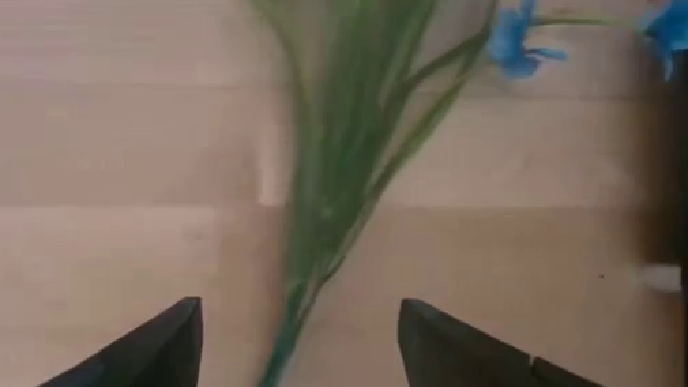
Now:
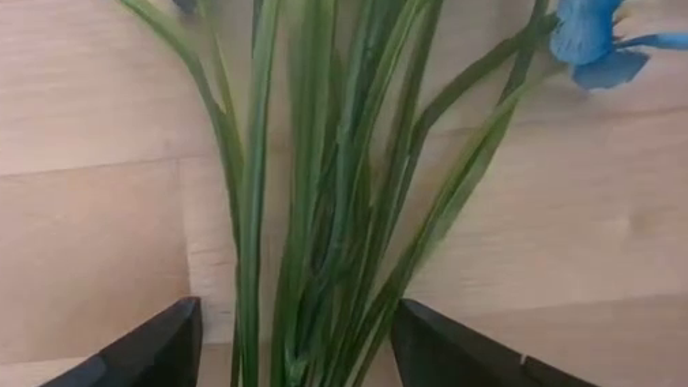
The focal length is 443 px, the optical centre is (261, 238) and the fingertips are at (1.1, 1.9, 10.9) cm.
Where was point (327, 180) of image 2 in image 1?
[351, 108]
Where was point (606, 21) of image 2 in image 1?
[518, 36]
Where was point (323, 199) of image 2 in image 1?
[347, 119]
